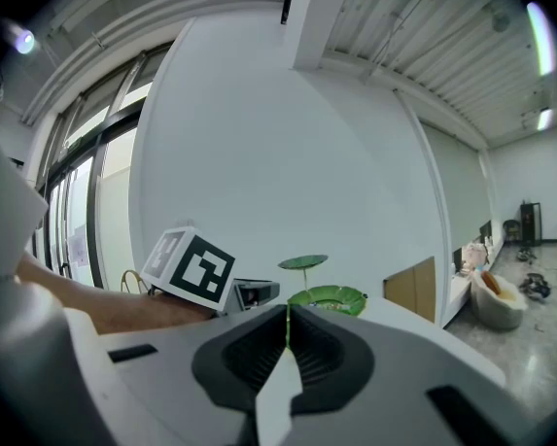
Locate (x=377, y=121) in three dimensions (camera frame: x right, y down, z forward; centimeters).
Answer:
(76.3, -81.3, 88.5)

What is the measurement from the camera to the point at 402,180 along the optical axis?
33.46 inches

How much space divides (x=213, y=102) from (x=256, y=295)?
1.13 metres

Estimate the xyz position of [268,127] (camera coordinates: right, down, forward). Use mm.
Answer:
(-63, -560, 783)

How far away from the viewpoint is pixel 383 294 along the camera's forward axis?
0.75m

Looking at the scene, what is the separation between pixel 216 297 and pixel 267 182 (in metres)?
0.69

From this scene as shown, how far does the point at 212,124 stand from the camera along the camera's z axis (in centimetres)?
75.8

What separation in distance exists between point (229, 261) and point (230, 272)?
1.1cm

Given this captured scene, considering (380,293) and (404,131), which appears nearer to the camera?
(380,293)

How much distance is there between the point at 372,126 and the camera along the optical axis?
870 mm

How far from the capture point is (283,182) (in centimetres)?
75.9

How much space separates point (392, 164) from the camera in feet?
2.79

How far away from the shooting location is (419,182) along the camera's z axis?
34.43 inches

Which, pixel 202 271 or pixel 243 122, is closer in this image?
pixel 202 271

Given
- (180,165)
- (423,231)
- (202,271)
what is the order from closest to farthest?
(202,271) < (180,165) < (423,231)

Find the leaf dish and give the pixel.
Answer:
(330, 297)

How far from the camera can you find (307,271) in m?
0.73
